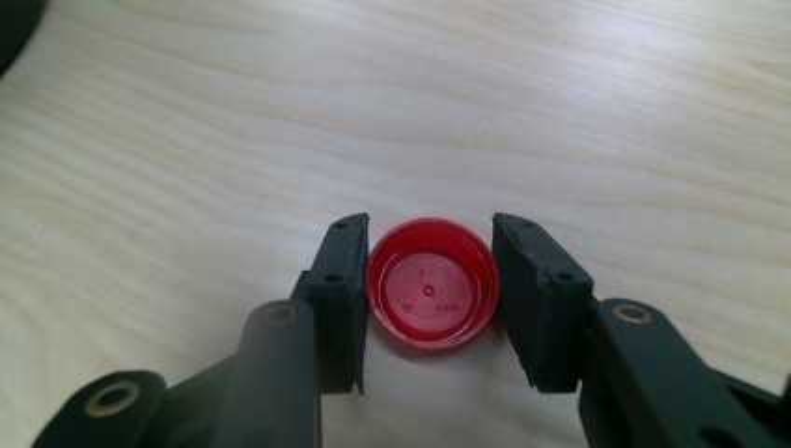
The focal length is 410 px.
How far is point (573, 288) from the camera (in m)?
0.069
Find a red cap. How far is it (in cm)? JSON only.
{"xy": [431, 282], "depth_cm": 9.3}
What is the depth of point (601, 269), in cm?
11.5
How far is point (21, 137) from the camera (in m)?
0.136
